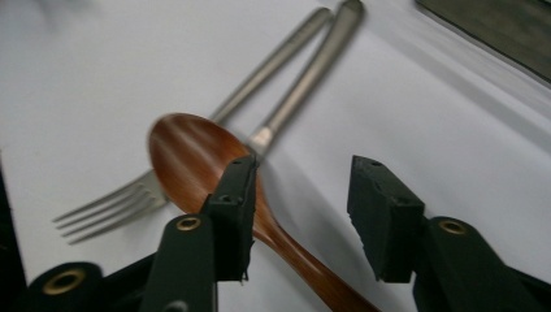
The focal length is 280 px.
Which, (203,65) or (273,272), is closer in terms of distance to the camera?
(273,272)

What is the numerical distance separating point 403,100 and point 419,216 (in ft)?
0.32

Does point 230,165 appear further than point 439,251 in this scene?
Yes

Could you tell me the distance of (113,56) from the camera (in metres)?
0.21

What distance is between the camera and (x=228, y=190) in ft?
0.25

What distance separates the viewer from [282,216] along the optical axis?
0.13 meters

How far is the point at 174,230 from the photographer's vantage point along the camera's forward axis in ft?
0.21

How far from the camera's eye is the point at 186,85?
0.18 m

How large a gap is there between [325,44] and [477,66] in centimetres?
8.1

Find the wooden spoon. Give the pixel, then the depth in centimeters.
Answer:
[195, 161], 11.6 centimeters

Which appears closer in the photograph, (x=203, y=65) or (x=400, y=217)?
(x=400, y=217)

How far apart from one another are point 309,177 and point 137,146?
4.11 inches

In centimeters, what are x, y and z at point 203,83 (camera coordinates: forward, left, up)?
(17.9, 4.5, 4.6)

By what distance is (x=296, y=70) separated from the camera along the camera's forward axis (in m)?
0.17

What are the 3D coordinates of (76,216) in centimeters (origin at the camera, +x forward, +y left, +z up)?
(15.4, 11.0, -3.3)

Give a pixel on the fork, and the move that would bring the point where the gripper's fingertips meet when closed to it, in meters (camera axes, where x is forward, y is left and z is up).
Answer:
[111, 208], offset (0.039, 0.097, -0.022)

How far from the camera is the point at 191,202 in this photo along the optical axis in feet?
0.37

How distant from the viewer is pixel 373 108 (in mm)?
148
